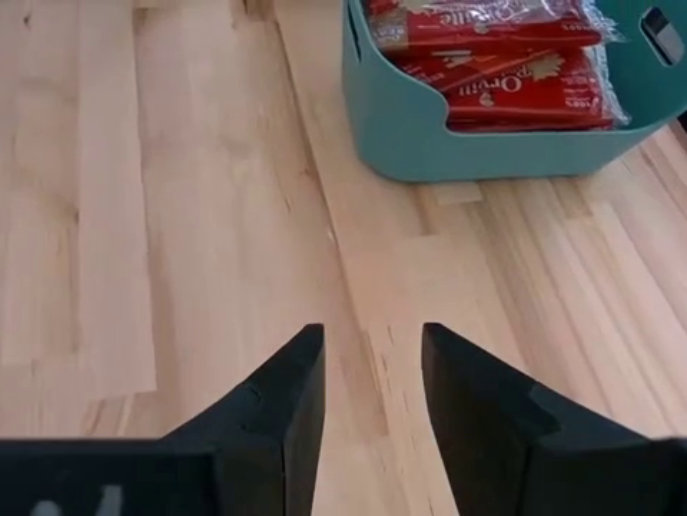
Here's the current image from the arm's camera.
Q: How far is the basket located at [410, 148] displaced sideways from the gripper fingers?
A: right by 0.044 m
Q: If I wanted my jaws lined up with the red popcorn bag located at [428, 27], how far would I slide sideways?
A: right by 0.055 m
Q: For the tool to point directly at the basket located at [410, 148], does it move up or down in the camera picture?
A: up
Q: Where along the depth axis is the red popcorn bag located at [428, 27], counting from the camera?
A: 0.326 m
Q: Figure out if the end effector must move up or down in its own image frame to point at the red popcorn bag located at [428, 27].
A: up
